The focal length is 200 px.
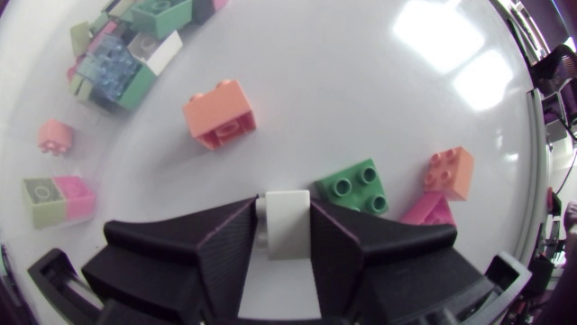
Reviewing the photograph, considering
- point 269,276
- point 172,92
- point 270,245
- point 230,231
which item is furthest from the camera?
point 172,92

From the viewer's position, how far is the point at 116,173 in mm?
113

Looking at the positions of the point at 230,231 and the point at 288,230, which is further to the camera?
the point at 288,230

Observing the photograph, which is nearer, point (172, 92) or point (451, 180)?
point (451, 180)

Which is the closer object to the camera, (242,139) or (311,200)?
(311,200)

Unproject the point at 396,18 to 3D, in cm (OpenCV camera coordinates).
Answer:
(11.6, -12.8, 15.0)

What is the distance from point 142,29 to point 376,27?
0.611ft

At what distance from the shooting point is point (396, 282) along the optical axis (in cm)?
3.3

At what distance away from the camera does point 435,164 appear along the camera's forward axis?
0.372 feet

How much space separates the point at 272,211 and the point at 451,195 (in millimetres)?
111

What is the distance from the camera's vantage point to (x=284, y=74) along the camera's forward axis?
131 millimetres

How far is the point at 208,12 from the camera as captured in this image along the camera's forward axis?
0.13 m

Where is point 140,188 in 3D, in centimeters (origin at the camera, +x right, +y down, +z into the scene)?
(-9.4, 2.8, 11.3)

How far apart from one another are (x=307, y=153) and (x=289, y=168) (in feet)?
0.05

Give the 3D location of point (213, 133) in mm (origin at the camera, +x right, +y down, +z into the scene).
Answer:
(-36, -8, 106)

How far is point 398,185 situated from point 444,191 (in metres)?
0.03

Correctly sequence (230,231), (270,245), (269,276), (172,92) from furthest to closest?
1. (172,92)
2. (269,276)
3. (270,245)
4. (230,231)

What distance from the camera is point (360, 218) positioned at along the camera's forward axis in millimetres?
64

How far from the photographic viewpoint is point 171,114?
0.404ft

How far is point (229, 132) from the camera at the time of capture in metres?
0.11

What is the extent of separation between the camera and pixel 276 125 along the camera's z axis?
0.12 metres

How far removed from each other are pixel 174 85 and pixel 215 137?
58 millimetres

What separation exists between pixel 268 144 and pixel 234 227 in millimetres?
62
